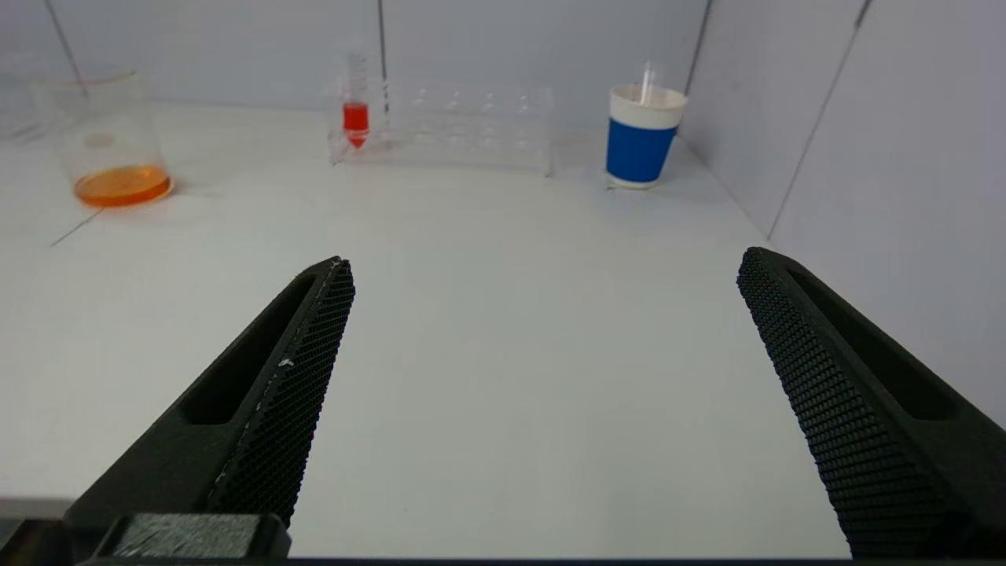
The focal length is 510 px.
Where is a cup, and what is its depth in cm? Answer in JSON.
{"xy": [644, 120], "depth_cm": 49.3}
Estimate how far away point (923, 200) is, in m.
0.303
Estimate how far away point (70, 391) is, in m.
0.278
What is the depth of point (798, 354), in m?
0.099
